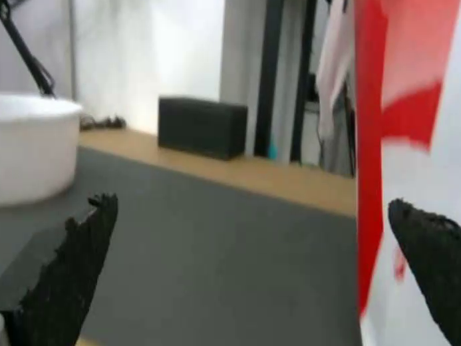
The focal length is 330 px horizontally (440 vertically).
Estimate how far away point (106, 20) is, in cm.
99.2
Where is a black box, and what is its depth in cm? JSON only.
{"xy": [199, 126], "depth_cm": 79.2}
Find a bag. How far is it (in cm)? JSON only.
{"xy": [450, 36], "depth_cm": 19.1}
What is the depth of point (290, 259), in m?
0.410
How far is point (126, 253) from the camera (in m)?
0.390
